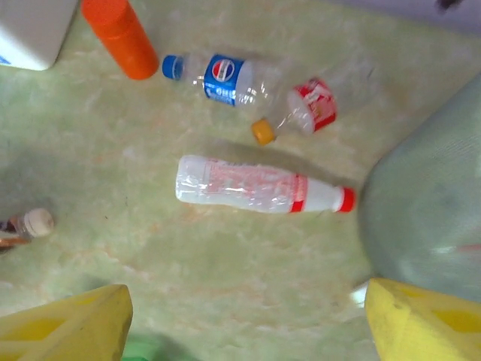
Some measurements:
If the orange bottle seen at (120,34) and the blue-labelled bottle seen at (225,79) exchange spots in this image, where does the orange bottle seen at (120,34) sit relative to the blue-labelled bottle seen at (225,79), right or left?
right
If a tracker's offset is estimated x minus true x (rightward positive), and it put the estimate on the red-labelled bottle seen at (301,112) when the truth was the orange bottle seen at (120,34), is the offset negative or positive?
positive
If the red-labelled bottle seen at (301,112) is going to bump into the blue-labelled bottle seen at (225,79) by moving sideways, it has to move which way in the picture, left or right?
left
